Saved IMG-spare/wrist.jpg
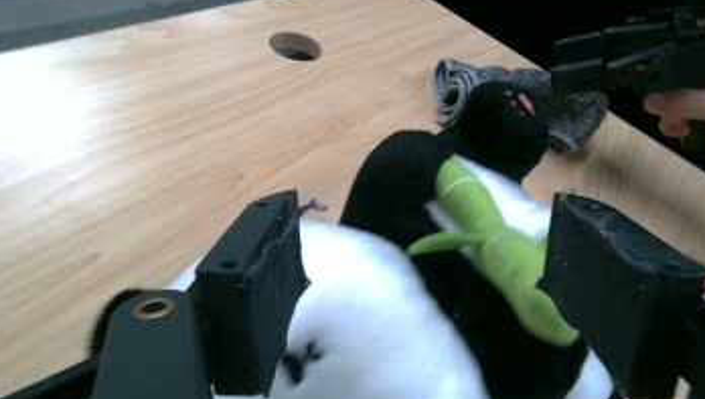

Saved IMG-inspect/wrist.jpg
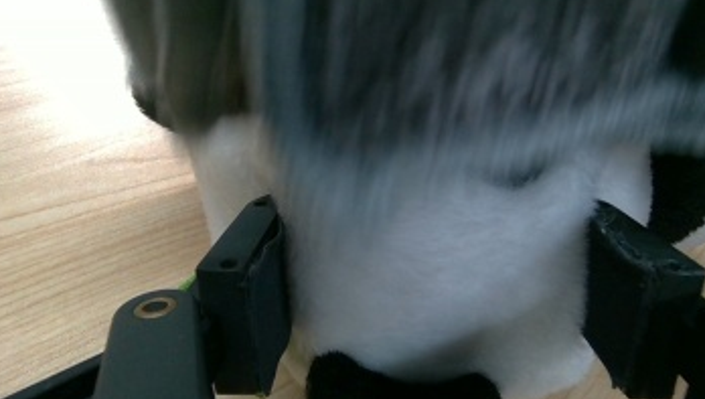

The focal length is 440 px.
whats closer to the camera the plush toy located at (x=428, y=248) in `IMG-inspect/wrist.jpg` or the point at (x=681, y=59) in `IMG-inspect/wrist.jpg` the point at (x=681, y=59) in `IMG-inspect/wrist.jpg`
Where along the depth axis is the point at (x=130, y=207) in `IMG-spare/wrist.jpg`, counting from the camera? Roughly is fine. 265 mm
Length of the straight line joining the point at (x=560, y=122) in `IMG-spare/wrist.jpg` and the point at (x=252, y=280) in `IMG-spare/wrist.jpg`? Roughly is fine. 400 mm
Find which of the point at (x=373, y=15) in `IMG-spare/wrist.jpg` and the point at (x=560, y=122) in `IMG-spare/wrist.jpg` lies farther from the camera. the point at (x=373, y=15) in `IMG-spare/wrist.jpg`
